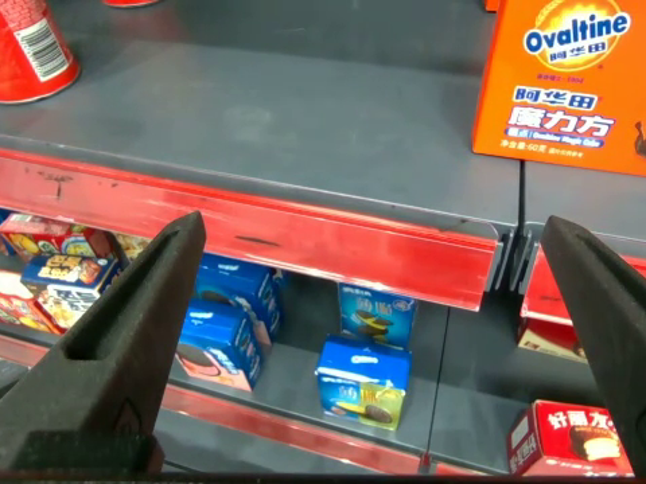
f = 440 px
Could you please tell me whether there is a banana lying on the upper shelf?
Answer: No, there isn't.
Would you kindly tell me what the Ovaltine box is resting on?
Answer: The grey upper shelf
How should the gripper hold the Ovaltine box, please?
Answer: Gently by its sides, without crushing it
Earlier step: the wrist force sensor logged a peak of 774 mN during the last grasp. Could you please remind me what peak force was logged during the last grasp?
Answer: 774 mN
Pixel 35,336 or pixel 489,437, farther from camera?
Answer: Pixel 35,336.
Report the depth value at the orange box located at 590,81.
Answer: 0.202 m.
